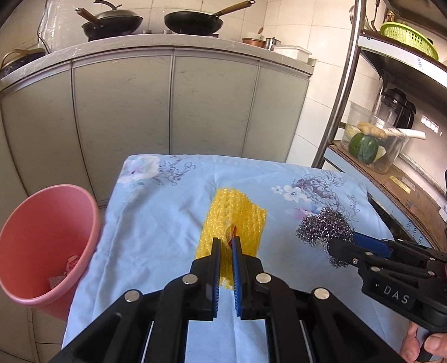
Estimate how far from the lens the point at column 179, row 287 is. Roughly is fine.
approximately 64 mm
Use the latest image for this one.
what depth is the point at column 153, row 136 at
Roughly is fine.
approximately 745 mm
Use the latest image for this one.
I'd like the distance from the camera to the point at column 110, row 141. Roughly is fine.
approximately 657 mm
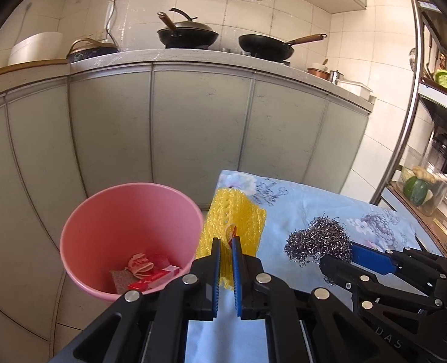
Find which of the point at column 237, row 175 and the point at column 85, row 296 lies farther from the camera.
the point at column 85, row 296
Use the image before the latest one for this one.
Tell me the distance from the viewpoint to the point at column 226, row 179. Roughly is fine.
approximately 334 mm
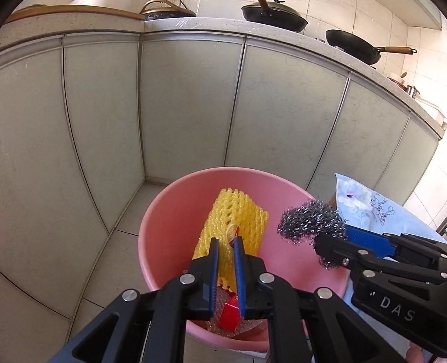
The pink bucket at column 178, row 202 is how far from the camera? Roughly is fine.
approximately 225 mm
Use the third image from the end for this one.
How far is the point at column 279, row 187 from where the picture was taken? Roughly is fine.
approximately 343 mm
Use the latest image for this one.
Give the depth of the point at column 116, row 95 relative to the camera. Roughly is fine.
approximately 502 mm
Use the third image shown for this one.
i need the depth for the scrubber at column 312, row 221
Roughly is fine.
approximately 132 mm
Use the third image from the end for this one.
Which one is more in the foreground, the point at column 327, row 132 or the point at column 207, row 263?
the point at column 207, row 263
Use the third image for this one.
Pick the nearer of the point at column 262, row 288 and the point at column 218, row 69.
the point at column 262, row 288
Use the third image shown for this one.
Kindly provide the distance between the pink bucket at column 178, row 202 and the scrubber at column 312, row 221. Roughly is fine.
approximately 155 mm
